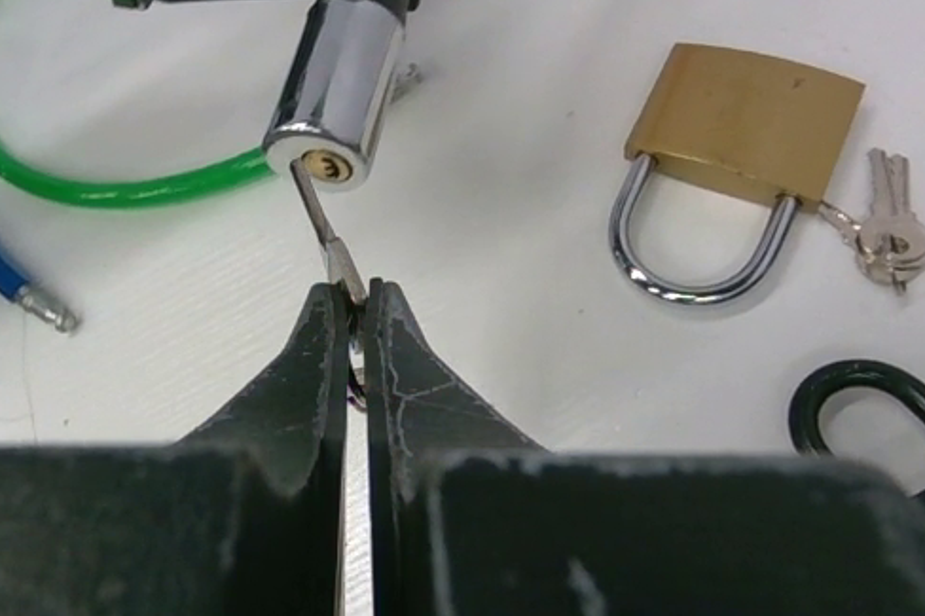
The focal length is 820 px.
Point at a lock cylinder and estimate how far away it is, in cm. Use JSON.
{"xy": [325, 126], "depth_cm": 17.4}
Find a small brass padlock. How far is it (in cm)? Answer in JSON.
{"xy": [743, 122], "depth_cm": 28.3}
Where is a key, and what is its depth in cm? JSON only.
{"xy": [895, 249], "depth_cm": 25.9}
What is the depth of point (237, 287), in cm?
33.2
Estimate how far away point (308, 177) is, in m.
0.182
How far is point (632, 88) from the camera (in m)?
0.323
